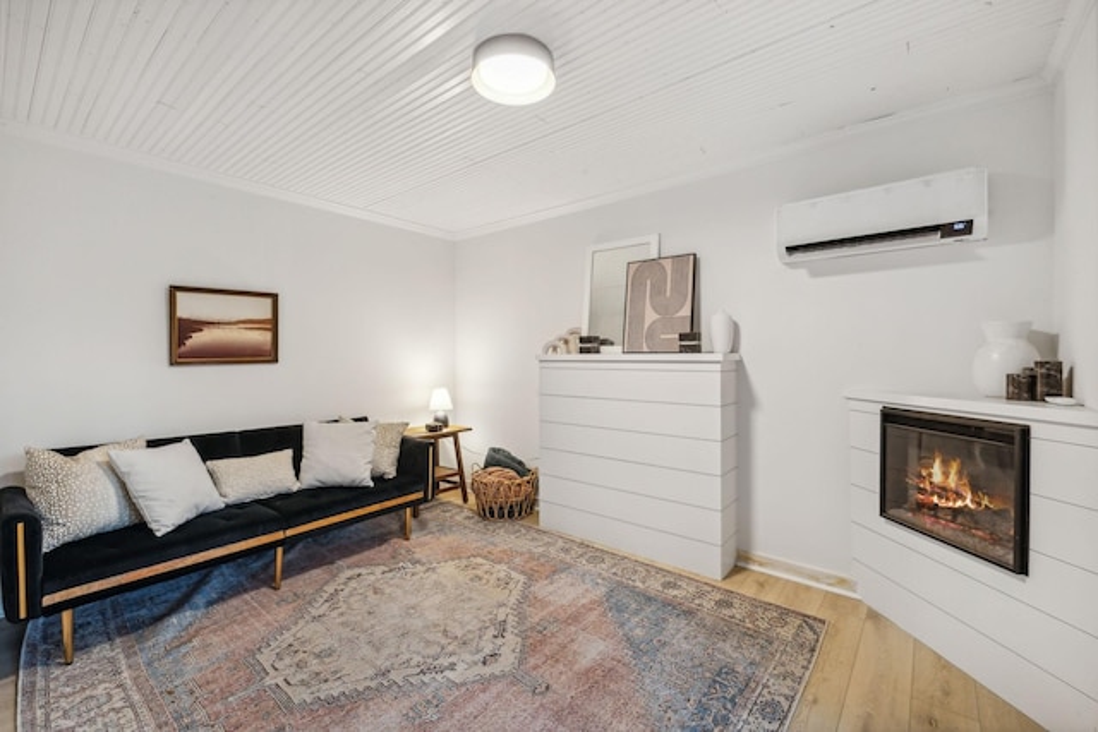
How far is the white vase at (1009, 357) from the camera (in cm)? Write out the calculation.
Edge pixels: (1001, 320), (1001, 397)
True size ≈ 33.3 cm
Size in pixels = 397 - 320 = 77 px
Focal length ≈ 480 px
Distance = focal length * true size / size in pixels = 480 * 33.3 / 77 = 207.6 cm
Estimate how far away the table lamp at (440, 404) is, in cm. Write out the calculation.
Edge pixels: (443, 386), (443, 427)
True size ≈ 37.7 cm
Size in pixels = 427 - 386 = 41 px
Distance = focal length * true size / size in pixels = 480 * 37.7 / 41 = 441.4 cm
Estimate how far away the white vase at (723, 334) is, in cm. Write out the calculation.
Edge pixels: (722, 309), (722, 354)
True size ≈ 27.8 cm
Size in pixels = 354 - 309 = 45 px
Distance = focal length * true size / size in pixels = 480 * 27.8 / 45 = 296.5 cm
